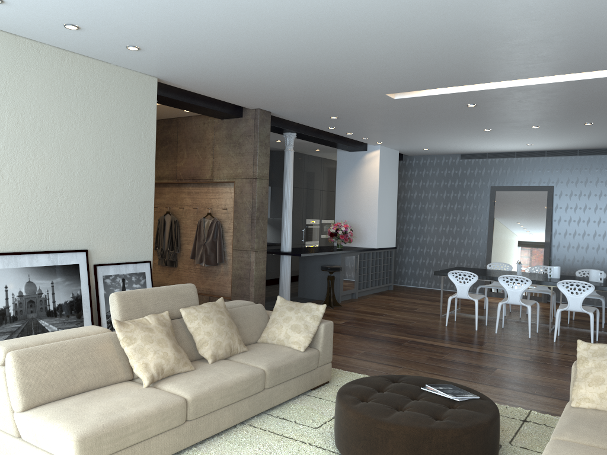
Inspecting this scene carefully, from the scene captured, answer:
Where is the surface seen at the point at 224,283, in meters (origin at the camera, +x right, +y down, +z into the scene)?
(-1.15, 0.82, 7.73)

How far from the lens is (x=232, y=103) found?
6973mm

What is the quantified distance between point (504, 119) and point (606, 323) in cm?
370

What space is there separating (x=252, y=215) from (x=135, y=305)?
3618mm

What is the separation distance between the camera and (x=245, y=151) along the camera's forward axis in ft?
24.2

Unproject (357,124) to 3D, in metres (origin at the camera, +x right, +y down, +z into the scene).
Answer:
(0.85, -1.61, 8.25)

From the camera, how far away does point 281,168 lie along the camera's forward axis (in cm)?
1181

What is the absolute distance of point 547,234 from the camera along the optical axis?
1034cm

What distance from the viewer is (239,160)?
7440mm

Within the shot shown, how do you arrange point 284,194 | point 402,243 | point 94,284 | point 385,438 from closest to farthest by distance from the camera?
1. point 385,438
2. point 94,284
3. point 284,194
4. point 402,243

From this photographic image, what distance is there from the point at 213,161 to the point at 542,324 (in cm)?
550

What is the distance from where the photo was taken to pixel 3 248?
447 cm

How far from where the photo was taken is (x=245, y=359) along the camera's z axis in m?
4.13

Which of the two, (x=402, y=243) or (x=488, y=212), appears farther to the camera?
(x=402, y=243)

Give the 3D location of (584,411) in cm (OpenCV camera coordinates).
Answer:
(172, 113, 322)

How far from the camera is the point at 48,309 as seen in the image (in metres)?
4.70

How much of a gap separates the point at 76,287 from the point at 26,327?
585 mm

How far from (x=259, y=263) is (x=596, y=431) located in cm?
504

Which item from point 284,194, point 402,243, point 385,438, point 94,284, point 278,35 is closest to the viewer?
point 385,438

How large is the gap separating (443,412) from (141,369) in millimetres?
1938

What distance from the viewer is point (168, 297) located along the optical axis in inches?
160

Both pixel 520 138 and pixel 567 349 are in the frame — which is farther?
pixel 520 138

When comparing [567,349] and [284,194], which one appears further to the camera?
[284,194]
